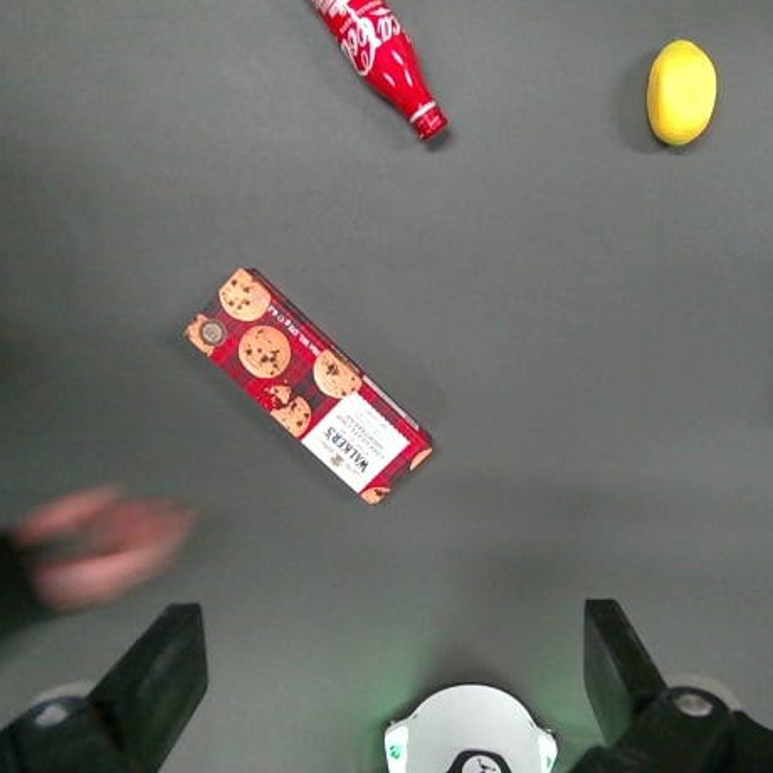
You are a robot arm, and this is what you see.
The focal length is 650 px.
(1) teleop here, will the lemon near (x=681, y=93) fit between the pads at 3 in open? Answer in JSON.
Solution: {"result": true}
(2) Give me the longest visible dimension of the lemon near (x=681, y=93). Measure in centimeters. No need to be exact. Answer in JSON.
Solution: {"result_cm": 8}
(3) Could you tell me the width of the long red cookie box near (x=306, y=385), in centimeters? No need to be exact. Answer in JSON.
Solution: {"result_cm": 9}
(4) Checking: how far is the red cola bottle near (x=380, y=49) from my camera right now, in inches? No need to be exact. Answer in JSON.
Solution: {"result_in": 20}
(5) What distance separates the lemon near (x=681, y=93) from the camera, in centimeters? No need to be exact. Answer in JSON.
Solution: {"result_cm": 52}
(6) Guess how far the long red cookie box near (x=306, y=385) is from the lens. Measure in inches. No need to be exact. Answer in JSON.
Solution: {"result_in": 23}
